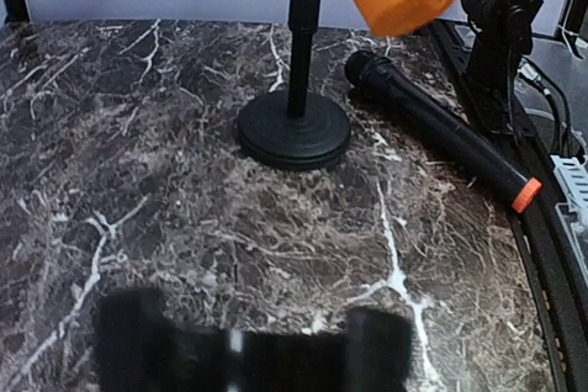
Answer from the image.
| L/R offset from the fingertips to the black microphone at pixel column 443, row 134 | 18 centimeters right |
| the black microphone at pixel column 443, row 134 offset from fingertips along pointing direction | 27 centimeters |
